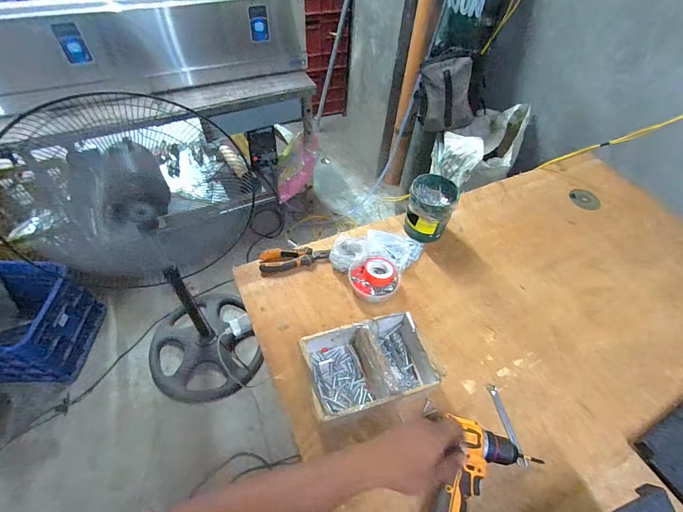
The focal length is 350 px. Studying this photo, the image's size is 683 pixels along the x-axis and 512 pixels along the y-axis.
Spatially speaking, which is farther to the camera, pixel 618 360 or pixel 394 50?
pixel 394 50

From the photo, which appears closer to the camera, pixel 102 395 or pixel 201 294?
pixel 102 395

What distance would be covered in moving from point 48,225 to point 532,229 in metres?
1.99

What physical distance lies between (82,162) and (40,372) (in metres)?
0.98

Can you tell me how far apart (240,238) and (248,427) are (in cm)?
90.6

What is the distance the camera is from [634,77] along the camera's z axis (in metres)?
0.98

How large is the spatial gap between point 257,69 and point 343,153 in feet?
2.79

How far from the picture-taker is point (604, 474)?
56.5 centimetres

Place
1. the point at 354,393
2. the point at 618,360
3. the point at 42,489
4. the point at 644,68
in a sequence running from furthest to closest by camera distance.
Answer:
the point at 42,489
the point at 644,68
the point at 618,360
the point at 354,393

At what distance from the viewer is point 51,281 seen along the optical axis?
134.7cm

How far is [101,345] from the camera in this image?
1491 millimetres

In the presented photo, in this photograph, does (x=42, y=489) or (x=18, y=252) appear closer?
(x=42, y=489)

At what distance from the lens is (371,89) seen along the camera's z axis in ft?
6.53

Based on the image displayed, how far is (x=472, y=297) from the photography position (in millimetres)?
771

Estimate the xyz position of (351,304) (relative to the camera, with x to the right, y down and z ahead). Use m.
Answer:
(0.024, 0.107, 0.751)

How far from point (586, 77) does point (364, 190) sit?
126.9 centimetres

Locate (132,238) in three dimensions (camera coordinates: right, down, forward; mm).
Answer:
(-915, -72, 1542)

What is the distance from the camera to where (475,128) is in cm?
140.5

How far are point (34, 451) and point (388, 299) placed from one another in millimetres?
1443

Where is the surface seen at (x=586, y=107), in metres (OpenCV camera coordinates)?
(0.799, -0.480, 1.115)

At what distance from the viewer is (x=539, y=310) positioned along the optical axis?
0.76 m

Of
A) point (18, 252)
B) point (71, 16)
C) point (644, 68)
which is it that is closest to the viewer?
point (644, 68)

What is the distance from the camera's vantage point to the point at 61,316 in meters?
1.36
